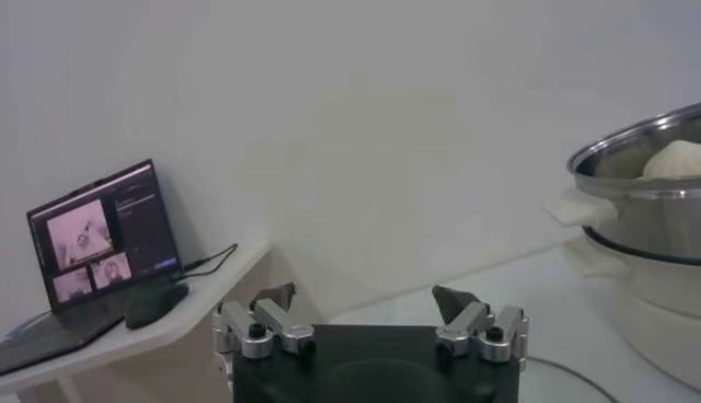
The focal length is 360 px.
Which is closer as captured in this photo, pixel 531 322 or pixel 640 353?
pixel 640 353

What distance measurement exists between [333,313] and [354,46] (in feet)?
1.796

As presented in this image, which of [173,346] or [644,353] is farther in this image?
[173,346]

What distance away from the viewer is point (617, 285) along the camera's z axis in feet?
1.273

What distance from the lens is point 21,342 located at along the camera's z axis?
2.161 ft

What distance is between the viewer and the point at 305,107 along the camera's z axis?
2.292ft

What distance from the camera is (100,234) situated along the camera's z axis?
77.7 cm

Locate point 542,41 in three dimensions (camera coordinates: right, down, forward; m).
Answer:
(0.329, -0.280, 0.617)

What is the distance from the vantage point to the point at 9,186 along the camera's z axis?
83.0cm

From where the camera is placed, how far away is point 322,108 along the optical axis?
2.279 ft

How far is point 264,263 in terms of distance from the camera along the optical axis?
2.575ft

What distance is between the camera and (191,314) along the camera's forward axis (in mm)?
488

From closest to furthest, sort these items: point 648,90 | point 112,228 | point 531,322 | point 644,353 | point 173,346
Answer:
point 644,353 → point 531,322 → point 648,90 → point 112,228 → point 173,346

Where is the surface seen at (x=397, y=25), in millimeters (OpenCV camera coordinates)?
(80, -318, 643)

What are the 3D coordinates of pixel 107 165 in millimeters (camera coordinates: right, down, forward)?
(-538, -82, 786)

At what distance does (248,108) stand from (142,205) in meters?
0.304

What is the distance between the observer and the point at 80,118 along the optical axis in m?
0.768

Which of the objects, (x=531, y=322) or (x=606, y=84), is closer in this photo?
(x=531, y=322)

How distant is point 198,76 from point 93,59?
23.2cm

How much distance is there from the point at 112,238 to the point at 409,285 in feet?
2.113

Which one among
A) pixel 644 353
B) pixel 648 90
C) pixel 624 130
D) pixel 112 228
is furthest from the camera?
pixel 112 228

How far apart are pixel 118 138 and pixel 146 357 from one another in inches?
20.84

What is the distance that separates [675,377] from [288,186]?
2.061 feet
